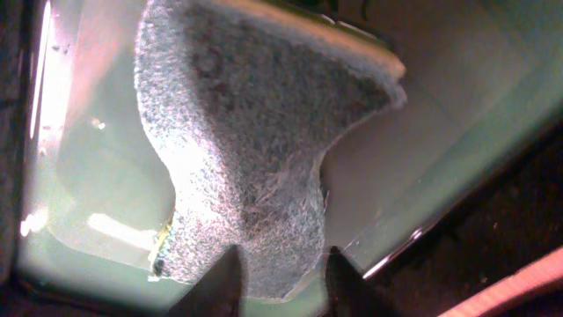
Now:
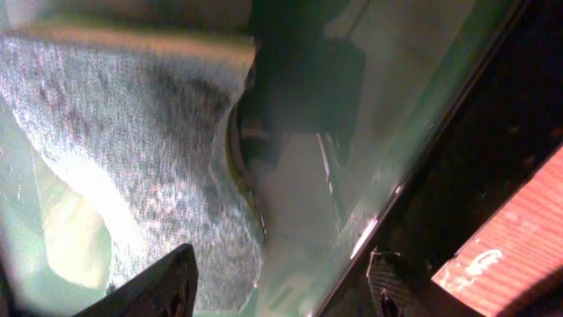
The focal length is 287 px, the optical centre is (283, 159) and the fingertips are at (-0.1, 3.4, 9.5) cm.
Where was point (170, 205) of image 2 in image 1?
[270, 192]
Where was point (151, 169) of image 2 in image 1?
[275, 154]
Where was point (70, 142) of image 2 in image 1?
[197, 112]
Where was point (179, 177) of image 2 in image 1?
[289, 166]
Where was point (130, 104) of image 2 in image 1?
[291, 89]
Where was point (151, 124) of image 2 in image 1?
[300, 112]
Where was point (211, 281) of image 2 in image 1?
[268, 268]
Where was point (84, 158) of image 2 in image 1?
[203, 132]
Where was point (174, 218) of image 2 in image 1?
[265, 206]
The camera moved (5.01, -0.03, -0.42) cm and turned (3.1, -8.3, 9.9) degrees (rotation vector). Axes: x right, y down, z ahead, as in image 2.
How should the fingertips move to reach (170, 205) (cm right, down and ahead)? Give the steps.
Match in image 1: (270, 192)
Lens distortion: small
Corrected for the turn = (270, 192) rotated by (-3.1, 8.3, -9.9) degrees = (319, 206)
Disparity in x = 319 - 170 = 149 px
Pixels from centre = 319 - 283 = 36 px
Depth = (focal length * move right - pixels from centre * move ahead) / disparity = (287 * 5.01 - 36 * (-0.42)) / 149 = (1437.87 - (-15.12)) / 149 = 1452.99 / 149 = 9.8 cm
Right of the camera = (x - centre x) * depth / focal length = (170 - 283) * 9.8 / 287 = -3.9 cm
Down from the camera = (y - centre y) * depth / focal length = (205 - 159) * 9.8 / 287 = 1.6 cm
From the fingertips = (right, down, depth) - fingertips = (-3.9, 1.6, 9.8) - (-0.1, 3.4, 9.5) = (-3.8, -1.8, 0.3) cm
If I closed now, would that point be between the fingertips? maybe
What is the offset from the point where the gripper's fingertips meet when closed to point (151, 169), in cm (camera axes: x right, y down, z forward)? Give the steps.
Match in image 1: (275, 154)
Lens distortion: small
Corrected for the turn = (275, 154) rotated by (-3.1, 8.3, -9.9) degrees = (317, 167)
Disparity in x = 317 - 151 = 166 px
Pixels from centre = 317 - 283 = 34 px
Depth = (focal length * move right - pixels from centre * move ahead) / disparity = (287 * 5.01 - 34 * (-0.42)) / 166 = (1437.87 - (-14.28)) / 166 = 1452.15 / 166 = 8.7 cm
Right of the camera = (x - centre x) * depth / focal length = (151 - 283) * 8.7 / 287 = -4.0 cm
Down from the camera = (y - centre y) * depth / focal length = (169 - 159) * 8.7 / 287 = 0.3 cm
From the fingertips = (right, down, depth) - fingertips = (-4.0, 0.3, 8.7) - (-0.1, 3.4, 9.5) = (-3.9, -3.1, -0.8) cm
If I closed now, would that point be between the fingertips? no
